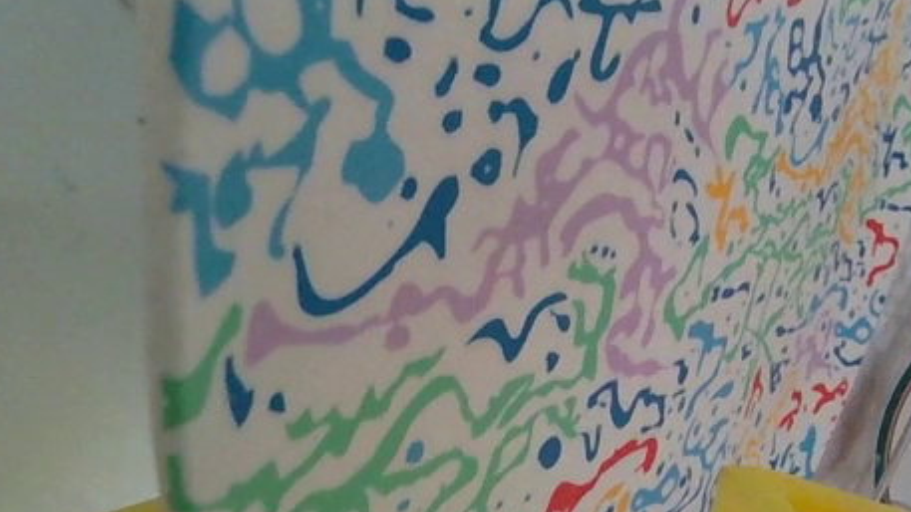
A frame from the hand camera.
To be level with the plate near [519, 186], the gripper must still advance 0.008 m.
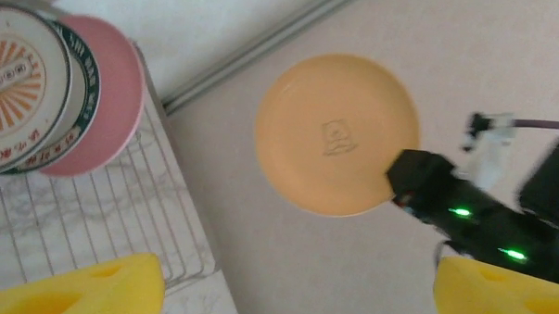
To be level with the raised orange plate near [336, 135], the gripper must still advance 0.348 m.
